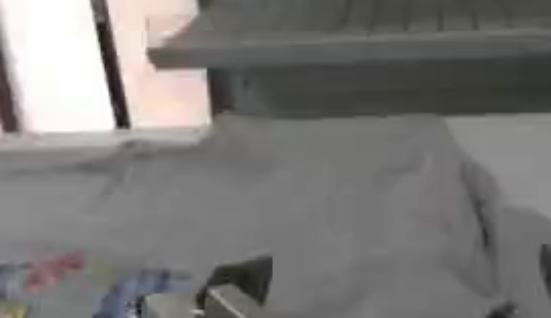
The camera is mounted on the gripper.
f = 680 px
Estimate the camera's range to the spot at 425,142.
500 mm from the camera.
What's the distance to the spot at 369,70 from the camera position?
It's 1430 mm away.
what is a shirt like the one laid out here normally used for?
wearing on the upper body
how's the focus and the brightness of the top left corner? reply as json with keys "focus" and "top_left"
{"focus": "blurry", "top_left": "bright"}
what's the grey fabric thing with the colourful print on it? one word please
shirt
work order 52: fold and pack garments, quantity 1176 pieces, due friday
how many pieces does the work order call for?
the work order calls for 1176 pieces.
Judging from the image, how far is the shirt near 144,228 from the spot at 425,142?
My estimate is 208 mm.
